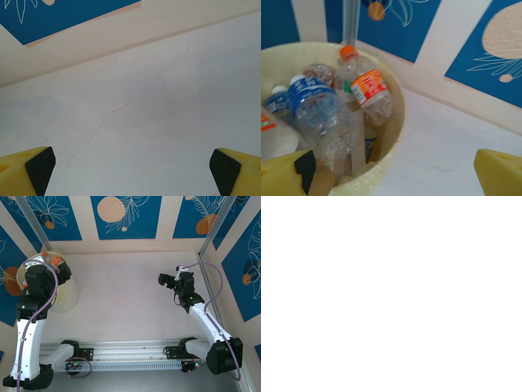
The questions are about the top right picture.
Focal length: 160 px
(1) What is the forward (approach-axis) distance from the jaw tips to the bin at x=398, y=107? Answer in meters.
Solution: 0.163 m
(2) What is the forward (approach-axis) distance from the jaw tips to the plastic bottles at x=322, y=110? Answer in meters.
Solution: 0.115 m
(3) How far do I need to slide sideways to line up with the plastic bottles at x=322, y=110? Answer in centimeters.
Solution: Left: 9.5 cm
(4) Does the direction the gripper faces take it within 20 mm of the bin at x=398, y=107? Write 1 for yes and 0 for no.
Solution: 0
